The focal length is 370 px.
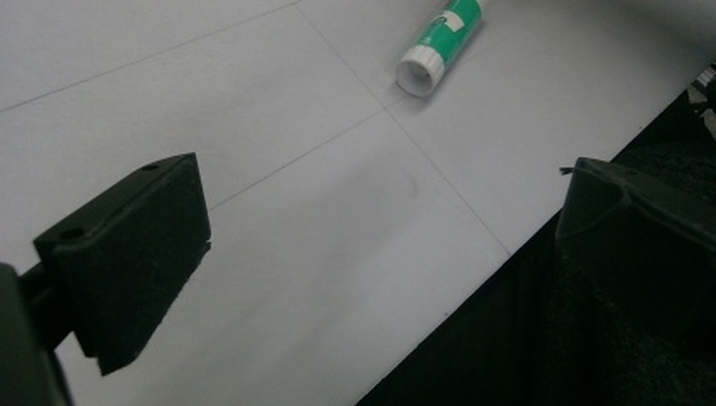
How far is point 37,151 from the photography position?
16.4 cm

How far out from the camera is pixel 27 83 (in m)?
0.17

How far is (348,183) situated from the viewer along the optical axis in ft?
0.62

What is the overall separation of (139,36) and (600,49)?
12.31 inches

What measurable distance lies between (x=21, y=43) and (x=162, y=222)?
0.617 ft

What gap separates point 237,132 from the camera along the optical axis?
0.616ft

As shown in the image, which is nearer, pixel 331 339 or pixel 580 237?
pixel 580 237

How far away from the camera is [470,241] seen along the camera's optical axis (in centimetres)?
19.2

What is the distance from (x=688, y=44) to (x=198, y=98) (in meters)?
0.38

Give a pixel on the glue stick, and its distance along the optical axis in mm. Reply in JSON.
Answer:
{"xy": [438, 43], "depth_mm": 208}

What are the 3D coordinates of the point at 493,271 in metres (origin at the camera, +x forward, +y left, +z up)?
(0.189, -0.070, -0.035)

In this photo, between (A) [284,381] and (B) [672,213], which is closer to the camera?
(B) [672,213]

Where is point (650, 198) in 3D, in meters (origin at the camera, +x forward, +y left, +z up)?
(0.067, -0.054, 0.001)

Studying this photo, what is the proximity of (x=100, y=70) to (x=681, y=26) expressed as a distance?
17.00 inches

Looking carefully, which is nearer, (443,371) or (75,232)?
(75,232)

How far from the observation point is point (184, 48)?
0.20m

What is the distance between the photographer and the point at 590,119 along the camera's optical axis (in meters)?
0.24

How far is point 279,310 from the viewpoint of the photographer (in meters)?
0.16
